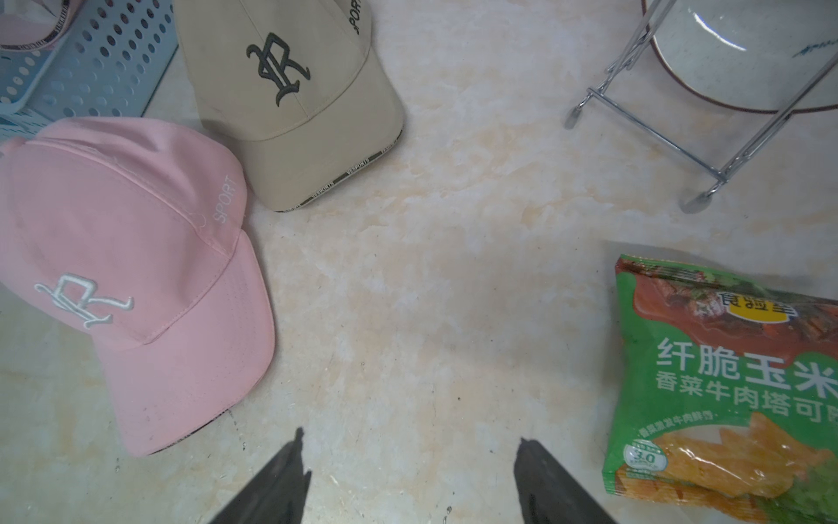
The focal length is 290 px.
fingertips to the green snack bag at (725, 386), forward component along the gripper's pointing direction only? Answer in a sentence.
Depth-wise, along the approach, the green snack bag at (725, 386) lies in front of the fingers by 54mm.
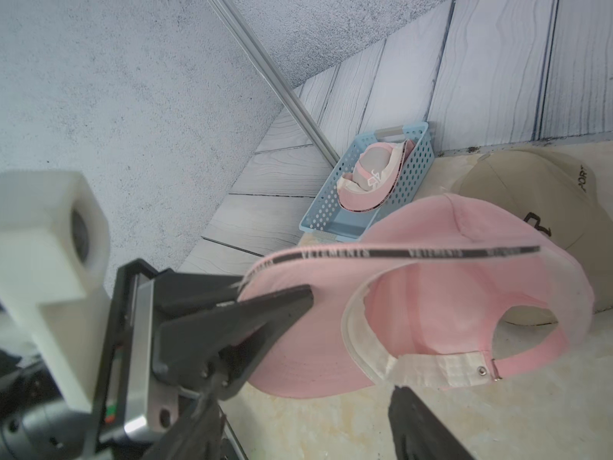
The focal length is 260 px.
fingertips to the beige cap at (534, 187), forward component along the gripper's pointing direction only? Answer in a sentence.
Depth-wise, along the approach, the beige cap at (534, 187) lies in front of the fingers by 252mm.
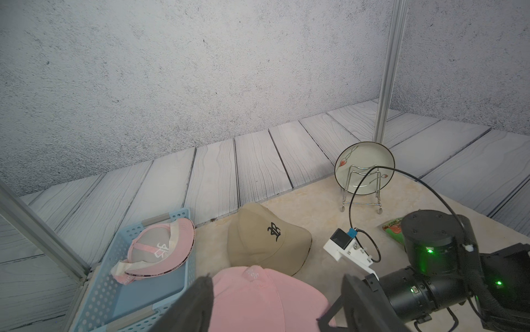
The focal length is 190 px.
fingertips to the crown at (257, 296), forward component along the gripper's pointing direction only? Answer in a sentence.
Depth-wise, along the approach, the crown at (257, 296) lies in front of the fingers by 136mm.
